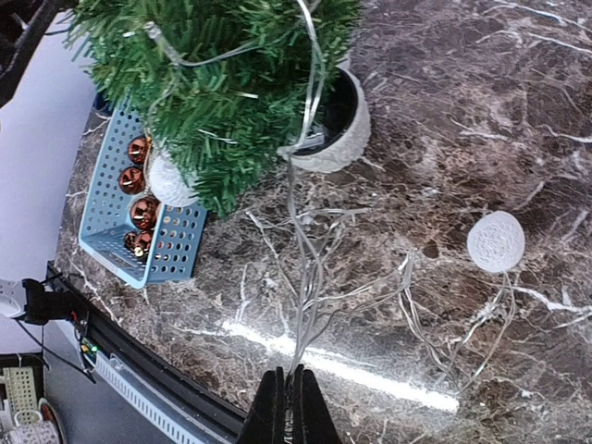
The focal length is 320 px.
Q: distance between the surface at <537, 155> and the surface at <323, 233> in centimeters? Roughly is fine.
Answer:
About 23 centimeters, straight-line.
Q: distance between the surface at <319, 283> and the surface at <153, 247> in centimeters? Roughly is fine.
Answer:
About 19 centimeters, straight-line.
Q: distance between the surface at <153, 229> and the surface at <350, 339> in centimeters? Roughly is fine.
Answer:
About 31 centimeters, straight-line.
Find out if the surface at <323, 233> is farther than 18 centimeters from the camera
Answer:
yep
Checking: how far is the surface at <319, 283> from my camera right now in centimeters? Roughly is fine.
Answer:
It's roughly 32 centimeters from the lens.
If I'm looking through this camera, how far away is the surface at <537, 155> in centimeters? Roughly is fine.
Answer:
I'd estimate 23 centimeters.
